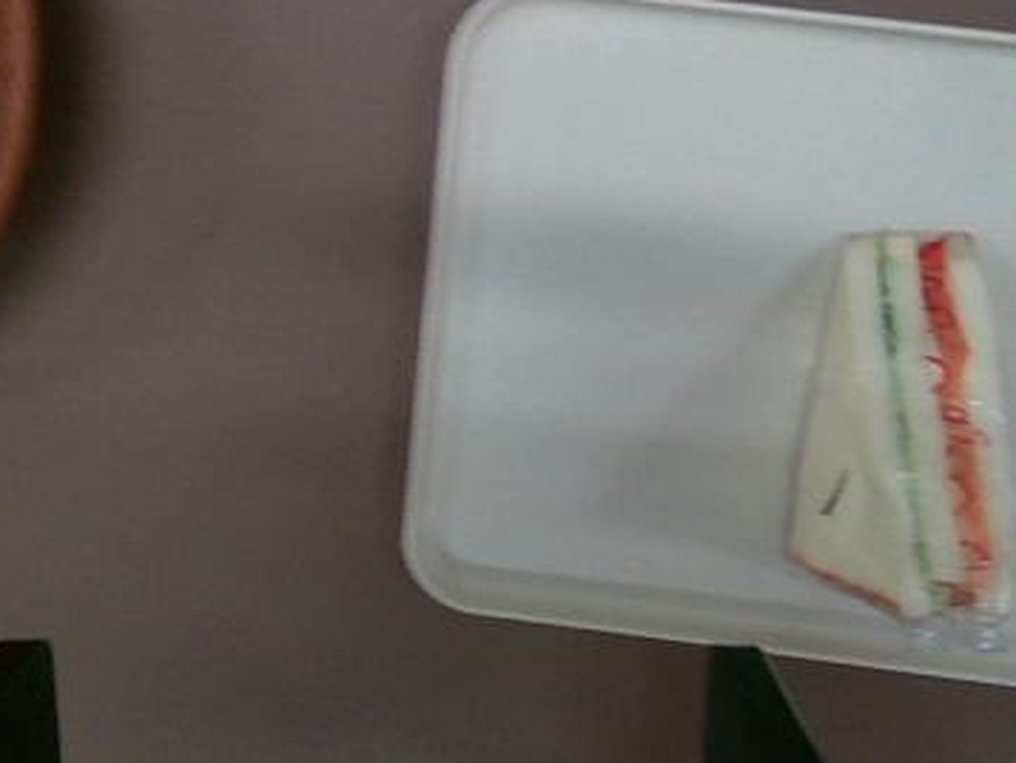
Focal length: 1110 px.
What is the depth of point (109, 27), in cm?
43.3
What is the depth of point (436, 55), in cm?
42.6
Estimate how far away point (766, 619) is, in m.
0.48
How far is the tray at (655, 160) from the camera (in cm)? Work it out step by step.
Actual size ≈ 26.6 cm
Edge pixels: (867, 664), (936, 30)
Size in pixels = √((936 − 867)² + (664 − 30)²) = 638 px
Depth = focal length × actual size / size in pixels = 1110 × 26.6 / 638 = 46.3 cm
